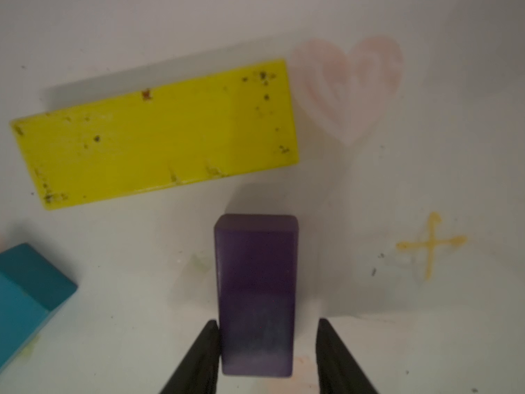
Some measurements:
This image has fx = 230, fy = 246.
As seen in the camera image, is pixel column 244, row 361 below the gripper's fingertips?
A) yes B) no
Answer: A
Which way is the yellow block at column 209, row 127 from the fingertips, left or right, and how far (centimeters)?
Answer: 1.9cm to the left
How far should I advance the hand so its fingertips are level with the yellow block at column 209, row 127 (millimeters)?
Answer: 11mm
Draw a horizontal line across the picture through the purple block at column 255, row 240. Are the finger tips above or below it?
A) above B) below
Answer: B
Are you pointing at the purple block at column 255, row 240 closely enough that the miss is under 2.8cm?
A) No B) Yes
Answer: A
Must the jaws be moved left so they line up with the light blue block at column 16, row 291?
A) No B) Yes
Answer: B
